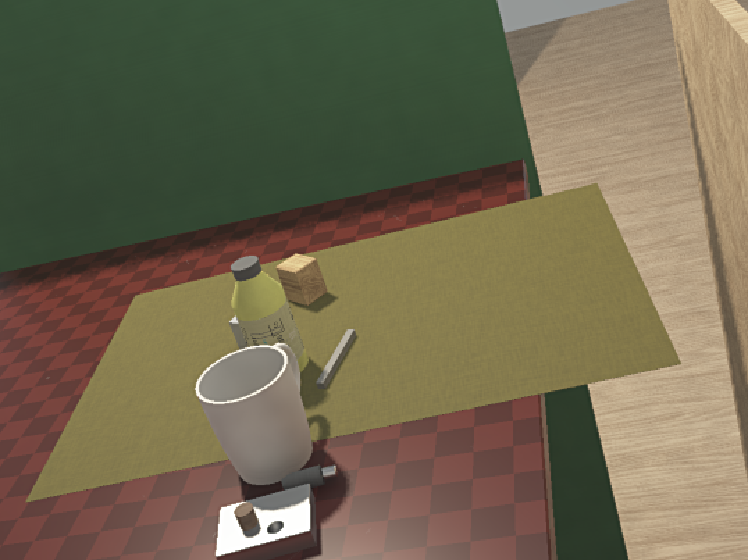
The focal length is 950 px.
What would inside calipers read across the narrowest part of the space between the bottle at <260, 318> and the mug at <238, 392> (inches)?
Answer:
2.3
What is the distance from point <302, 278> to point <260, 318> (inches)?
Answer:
6.5
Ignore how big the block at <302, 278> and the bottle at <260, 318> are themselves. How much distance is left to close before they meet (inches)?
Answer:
3.8
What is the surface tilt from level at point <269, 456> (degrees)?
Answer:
84
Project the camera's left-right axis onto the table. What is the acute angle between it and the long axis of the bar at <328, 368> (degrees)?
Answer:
71
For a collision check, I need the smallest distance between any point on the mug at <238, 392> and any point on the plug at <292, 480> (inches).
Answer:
0.5
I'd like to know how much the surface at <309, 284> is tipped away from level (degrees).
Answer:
90
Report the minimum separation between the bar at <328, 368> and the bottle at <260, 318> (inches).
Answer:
1.3
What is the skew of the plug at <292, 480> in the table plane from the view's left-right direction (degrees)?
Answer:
5
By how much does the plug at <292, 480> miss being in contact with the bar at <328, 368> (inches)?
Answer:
5.5
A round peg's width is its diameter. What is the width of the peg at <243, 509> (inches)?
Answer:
0.7
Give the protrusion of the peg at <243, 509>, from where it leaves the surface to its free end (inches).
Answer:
0.6
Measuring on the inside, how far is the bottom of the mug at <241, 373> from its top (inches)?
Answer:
3.7
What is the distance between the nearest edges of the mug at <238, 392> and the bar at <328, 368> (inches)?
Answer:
1.5
